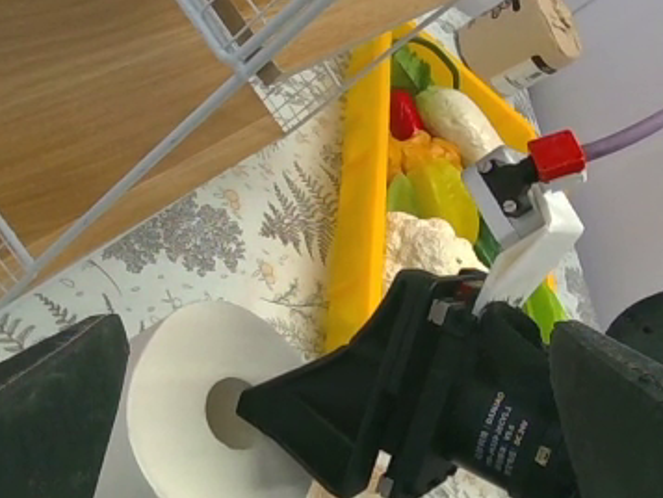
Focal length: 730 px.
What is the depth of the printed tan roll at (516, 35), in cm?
89.3
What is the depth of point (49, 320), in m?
0.402
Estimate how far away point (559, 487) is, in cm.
27.2
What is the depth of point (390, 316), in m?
0.297
